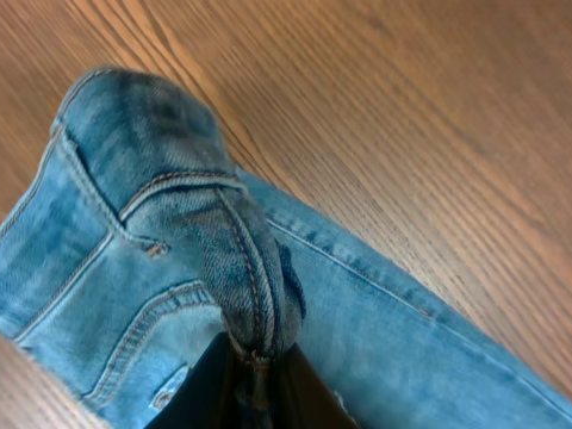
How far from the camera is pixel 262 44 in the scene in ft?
0.874

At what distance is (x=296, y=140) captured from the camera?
26.7 centimetres

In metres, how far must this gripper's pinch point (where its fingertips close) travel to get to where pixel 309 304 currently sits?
0.167

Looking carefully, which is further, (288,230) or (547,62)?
(547,62)

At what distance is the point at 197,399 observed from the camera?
0.061 meters

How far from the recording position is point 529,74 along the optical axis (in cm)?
28.5

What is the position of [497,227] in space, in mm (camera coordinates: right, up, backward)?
(146, -9, -279)

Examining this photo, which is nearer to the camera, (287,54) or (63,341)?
(63,341)

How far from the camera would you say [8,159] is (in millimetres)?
247

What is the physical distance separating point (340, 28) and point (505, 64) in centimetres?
12.0

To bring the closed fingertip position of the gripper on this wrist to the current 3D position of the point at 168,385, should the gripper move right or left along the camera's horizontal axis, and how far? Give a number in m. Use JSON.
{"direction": "left", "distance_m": 0.063}

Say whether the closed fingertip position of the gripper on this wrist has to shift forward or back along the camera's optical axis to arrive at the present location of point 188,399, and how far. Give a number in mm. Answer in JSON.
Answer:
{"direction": "back", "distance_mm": 34}

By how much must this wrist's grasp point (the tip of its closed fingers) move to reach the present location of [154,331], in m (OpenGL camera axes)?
(-0.071, -0.037, -0.133)

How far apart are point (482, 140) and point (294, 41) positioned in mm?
147

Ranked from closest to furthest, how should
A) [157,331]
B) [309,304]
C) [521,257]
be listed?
[157,331] < [309,304] < [521,257]

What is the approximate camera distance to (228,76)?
0.863ft

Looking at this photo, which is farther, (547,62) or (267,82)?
(547,62)

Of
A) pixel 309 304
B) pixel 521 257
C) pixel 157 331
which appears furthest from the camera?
pixel 521 257

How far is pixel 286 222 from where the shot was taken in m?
0.262

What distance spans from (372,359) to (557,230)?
0.158 meters

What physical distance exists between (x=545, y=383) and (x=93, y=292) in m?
0.306

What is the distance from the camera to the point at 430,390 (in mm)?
265

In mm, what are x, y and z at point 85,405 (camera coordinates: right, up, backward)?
(-130, -124, -239)

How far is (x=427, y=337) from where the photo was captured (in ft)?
0.874

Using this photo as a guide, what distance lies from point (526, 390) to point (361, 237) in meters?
0.152

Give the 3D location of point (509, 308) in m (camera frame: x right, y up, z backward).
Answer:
(0.154, -0.065, -0.278)

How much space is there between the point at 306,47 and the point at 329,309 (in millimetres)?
180
